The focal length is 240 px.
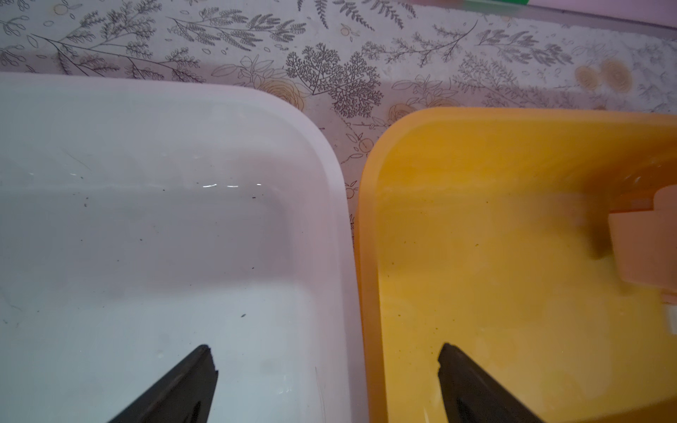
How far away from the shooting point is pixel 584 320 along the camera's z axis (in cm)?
18.8

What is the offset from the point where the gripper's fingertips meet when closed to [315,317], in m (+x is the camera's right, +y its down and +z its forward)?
(-0.009, 0.013, 0.067)

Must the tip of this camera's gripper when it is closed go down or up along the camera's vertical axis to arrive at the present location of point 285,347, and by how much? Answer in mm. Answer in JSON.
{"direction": "down", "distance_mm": 29}

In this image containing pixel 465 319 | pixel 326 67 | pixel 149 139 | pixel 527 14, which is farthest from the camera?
pixel 527 14

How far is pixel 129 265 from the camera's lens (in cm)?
15.2

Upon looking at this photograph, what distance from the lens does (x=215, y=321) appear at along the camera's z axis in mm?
154

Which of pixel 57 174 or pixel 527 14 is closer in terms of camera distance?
pixel 57 174

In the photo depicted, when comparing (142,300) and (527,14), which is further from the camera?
(527,14)

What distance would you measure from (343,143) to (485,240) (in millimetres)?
134

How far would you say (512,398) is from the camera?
0.07m

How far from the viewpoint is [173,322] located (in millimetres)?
150

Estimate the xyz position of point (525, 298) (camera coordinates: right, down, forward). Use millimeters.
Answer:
(154, 58, 184)

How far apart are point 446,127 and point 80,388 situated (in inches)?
9.94

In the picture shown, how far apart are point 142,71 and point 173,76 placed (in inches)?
0.86

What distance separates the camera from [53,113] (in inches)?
4.52

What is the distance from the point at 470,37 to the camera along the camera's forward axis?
0.731ft

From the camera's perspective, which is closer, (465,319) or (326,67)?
(465,319)

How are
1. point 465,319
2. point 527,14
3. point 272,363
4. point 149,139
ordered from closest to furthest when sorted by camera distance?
point 149,139, point 272,363, point 465,319, point 527,14

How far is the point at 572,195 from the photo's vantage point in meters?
0.20

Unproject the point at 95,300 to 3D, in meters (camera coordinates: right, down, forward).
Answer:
(-0.145, 0.048, 0.146)

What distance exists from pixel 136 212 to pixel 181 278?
0.05 meters

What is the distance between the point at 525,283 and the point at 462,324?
2.50 inches

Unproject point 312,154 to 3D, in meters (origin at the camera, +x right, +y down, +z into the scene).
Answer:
(-0.008, -0.030, 0.118)

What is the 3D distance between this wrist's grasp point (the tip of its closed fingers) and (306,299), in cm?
7.0

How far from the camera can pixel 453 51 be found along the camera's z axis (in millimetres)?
217

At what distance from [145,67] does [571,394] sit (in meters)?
0.40

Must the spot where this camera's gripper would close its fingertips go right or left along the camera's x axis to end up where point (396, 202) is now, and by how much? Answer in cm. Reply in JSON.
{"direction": "right", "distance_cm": 5.2}
